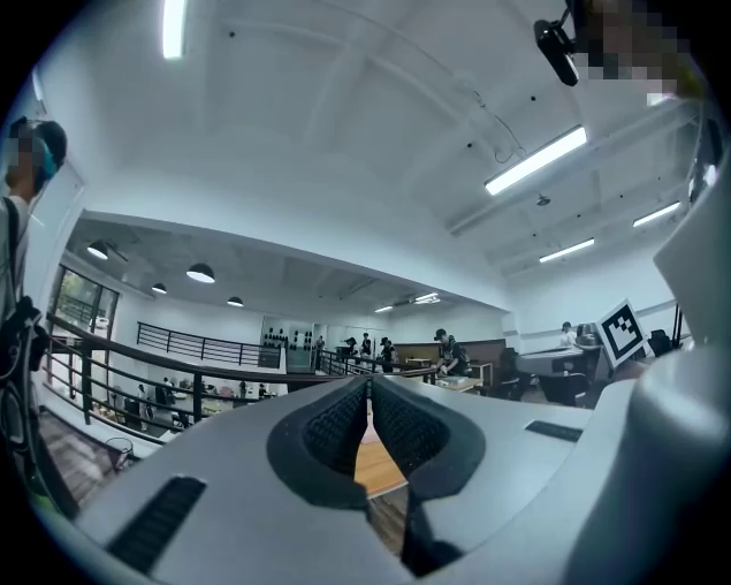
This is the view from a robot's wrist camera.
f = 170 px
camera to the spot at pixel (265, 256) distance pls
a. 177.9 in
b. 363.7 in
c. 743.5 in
a.
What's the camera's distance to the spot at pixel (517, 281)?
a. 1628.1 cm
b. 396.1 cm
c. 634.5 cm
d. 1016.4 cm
b.
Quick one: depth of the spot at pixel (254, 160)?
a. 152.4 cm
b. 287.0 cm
a.
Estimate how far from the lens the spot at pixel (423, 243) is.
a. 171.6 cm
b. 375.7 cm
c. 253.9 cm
c.
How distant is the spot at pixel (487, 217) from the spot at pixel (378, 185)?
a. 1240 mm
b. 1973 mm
b.
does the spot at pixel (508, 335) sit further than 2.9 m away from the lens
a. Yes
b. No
a.
